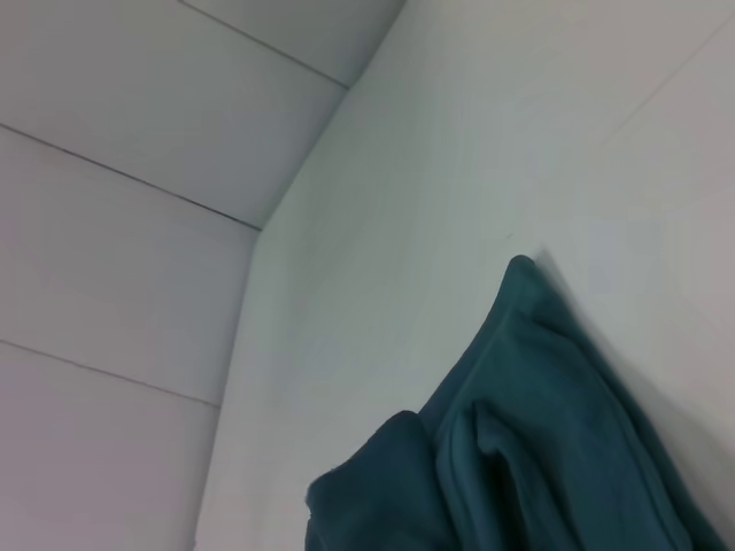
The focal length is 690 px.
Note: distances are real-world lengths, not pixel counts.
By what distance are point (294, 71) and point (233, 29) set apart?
105 mm

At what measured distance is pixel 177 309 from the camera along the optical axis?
114.8cm

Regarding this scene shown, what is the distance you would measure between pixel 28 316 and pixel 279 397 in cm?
44.6

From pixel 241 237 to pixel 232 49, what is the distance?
0.37m

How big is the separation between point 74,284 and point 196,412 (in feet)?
0.90

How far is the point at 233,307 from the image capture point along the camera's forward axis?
1.21 metres

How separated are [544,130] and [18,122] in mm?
966

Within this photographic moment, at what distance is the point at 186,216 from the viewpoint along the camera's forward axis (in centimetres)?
124.7

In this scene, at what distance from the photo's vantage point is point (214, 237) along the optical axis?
125.6cm

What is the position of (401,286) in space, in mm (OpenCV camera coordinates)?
(24, 7, 616)

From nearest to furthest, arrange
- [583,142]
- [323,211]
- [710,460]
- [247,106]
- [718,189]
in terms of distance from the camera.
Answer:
[710,460]
[718,189]
[583,142]
[323,211]
[247,106]

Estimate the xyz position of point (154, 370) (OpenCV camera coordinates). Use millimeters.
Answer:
(-339, 142, 1075)

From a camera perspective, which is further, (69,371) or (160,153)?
(160,153)

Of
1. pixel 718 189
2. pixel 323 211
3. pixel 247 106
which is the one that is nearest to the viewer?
pixel 718 189

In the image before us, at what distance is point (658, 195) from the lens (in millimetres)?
356

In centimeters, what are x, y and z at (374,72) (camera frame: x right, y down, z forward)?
(0.0, -28.7, 97.5)

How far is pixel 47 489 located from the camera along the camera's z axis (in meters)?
0.92

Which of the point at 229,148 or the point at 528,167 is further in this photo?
the point at 229,148

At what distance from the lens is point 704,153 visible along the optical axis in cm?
33.8

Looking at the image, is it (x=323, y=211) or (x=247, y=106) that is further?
(x=247, y=106)

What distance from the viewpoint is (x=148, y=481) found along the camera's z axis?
0.99 meters

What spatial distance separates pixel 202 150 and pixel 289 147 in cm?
14.9

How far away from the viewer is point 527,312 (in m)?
0.42
